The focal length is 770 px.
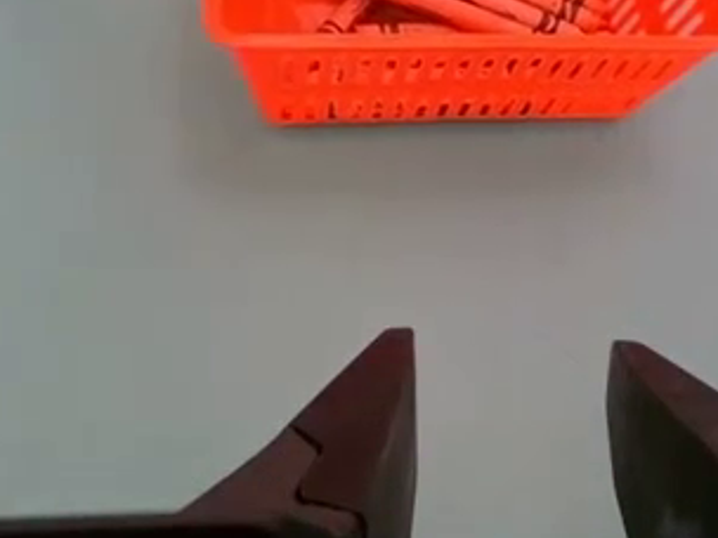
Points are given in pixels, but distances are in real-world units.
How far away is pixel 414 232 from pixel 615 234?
65 millimetres

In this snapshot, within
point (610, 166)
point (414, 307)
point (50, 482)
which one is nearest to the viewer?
point (50, 482)

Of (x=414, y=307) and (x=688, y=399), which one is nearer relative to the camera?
(x=688, y=399)

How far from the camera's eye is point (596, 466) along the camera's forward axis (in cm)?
21.0

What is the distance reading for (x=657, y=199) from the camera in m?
0.245

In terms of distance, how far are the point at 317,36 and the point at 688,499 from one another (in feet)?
0.496

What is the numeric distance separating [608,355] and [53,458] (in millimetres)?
152

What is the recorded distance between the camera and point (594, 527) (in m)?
0.203

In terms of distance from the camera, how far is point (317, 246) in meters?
0.229

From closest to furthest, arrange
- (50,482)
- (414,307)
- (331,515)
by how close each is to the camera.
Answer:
(331,515)
(50,482)
(414,307)

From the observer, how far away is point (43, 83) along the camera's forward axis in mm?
242

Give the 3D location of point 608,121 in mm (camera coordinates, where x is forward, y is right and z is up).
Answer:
(255, 86, 51)

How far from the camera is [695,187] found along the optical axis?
248 millimetres

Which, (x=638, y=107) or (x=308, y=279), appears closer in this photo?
(x=308, y=279)

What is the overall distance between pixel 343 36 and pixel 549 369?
109 mm

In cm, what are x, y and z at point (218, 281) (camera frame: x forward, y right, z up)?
(22.2, -3.9, -0.3)

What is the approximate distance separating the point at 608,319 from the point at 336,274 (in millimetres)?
83

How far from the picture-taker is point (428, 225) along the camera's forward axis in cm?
23.4

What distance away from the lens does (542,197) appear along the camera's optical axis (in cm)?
24.1

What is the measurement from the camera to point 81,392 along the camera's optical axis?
0.207 m

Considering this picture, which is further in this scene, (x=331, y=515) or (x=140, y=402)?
(x=140, y=402)

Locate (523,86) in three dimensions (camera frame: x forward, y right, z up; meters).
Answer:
(0.224, 0.049, 0.055)

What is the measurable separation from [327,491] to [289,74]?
0.528ft
